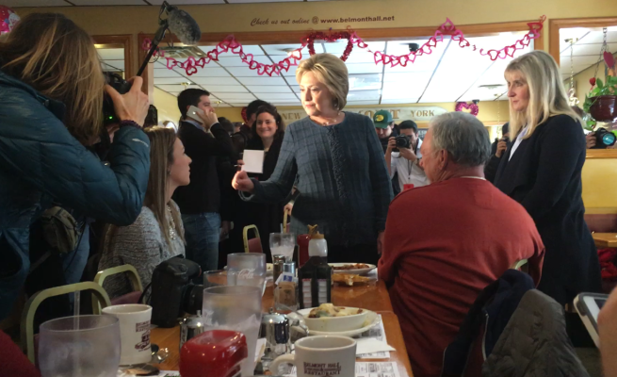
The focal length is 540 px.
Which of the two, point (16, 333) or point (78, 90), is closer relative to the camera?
point (78, 90)

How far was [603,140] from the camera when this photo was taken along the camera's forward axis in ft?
14.9

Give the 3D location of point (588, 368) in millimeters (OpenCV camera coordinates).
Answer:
(1543, 995, 2965)

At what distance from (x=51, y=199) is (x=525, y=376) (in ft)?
3.72

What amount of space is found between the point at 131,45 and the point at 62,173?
4.51 m

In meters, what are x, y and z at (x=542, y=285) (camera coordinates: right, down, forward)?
(1.05, 0.43, 2.42)

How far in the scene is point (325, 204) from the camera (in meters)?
2.32

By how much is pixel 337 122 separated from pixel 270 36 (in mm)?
3053

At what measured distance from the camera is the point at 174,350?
1114 mm

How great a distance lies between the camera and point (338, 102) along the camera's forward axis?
92.3 inches

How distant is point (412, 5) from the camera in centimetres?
504

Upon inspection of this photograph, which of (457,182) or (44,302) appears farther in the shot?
(457,182)

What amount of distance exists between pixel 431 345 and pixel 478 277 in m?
0.25

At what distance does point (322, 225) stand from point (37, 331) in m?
1.16

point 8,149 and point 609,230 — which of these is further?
point 609,230

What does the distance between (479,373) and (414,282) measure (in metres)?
0.38

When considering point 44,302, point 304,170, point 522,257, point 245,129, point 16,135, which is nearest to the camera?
point 16,135

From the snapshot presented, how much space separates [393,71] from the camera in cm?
891

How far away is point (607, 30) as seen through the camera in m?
6.62

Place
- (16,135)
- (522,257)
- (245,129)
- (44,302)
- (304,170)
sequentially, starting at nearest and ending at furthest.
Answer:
(16,135)
(44,302)
(522,257)
(304,170)
(245,129)

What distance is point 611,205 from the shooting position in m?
4.58

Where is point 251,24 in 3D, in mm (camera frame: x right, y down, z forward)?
(-557, -1594, 5215)

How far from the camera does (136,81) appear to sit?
151cm
